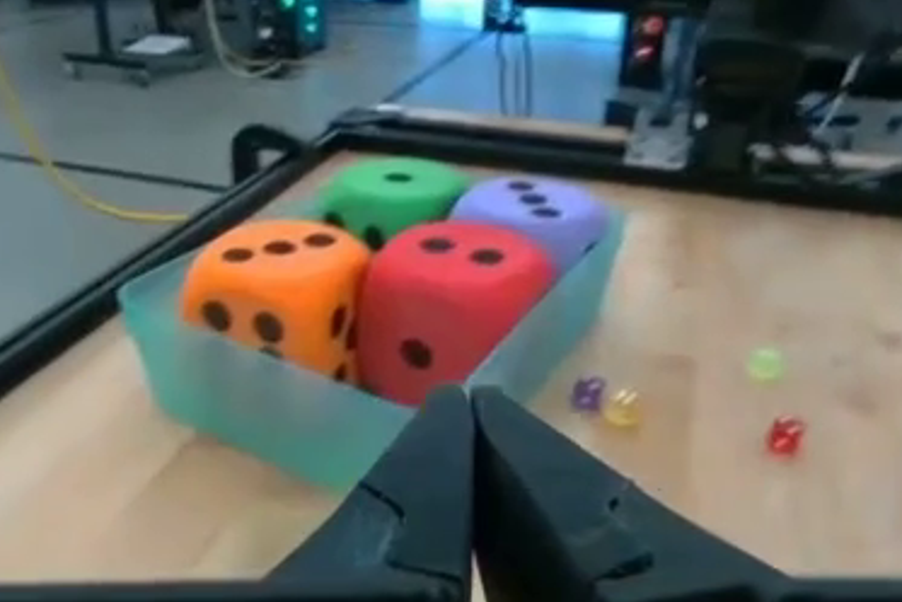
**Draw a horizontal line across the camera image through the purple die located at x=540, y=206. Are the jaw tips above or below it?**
In the camera image, the jaw tips are below the purple die located at x=540, y=206.

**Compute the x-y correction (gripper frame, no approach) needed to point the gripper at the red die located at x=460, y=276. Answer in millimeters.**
The sideways and vertical offset from the gripper's axis to the red die located at x=460, y=276 is 20 millimeters right and 68 millimeters down.

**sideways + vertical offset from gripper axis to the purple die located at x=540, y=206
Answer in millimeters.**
The sideways and vertical offset from the gripper's axis to the purple die located at x=540, y=206 is 72 millimeters right and 59 millimeters down.

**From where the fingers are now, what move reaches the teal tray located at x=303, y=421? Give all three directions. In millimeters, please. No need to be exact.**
Move the gripper 50 millimeters left, 119 millimeters down and 201 millimeters forward.

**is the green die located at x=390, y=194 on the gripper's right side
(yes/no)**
no

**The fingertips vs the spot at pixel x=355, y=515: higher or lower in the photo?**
The fingertips are higher in the photo.

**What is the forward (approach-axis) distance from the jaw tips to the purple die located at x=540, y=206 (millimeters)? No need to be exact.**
Approx. 336 millimeters.

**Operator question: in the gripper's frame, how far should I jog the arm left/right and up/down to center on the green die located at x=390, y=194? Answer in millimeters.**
To center the green die located at x=390, y=194 on the tool axis, the gripper moves 13 millimeters left and 56 millimeters down.

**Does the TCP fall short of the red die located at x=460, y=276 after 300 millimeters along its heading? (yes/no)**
no

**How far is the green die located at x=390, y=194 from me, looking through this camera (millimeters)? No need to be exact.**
Around 461 millimeters.

